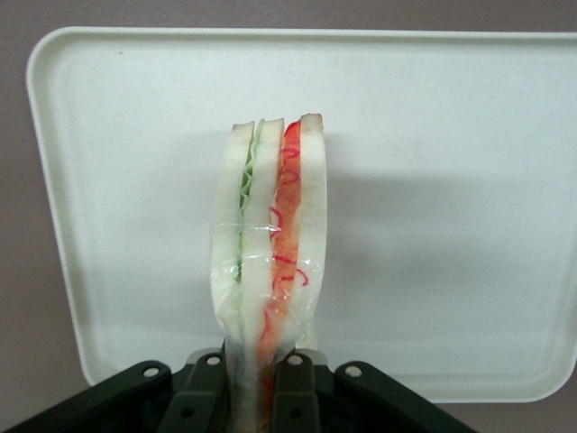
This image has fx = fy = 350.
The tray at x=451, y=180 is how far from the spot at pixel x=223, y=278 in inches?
7.0

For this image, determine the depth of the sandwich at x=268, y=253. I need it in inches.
5.1

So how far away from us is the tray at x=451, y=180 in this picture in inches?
9.3

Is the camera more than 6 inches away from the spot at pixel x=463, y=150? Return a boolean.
True

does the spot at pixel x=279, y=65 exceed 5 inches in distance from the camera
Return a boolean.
True

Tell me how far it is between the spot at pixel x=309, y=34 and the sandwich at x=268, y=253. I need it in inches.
5.9

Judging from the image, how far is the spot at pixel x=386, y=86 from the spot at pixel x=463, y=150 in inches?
2.6

